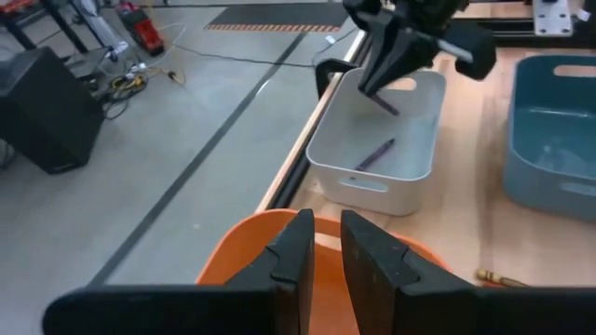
Give the horizontal offset in the image from the fingertips to the purple crayon at x=387, y=144. (in cm) Digits only. Positive means right.
11.4
Before grasping the teal bin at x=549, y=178, should you move the gripper right?
yes
Is the gripper going to be short of the purple crayon at x=387, y=144 even after moving 78 centimeters in the direction it points?
no
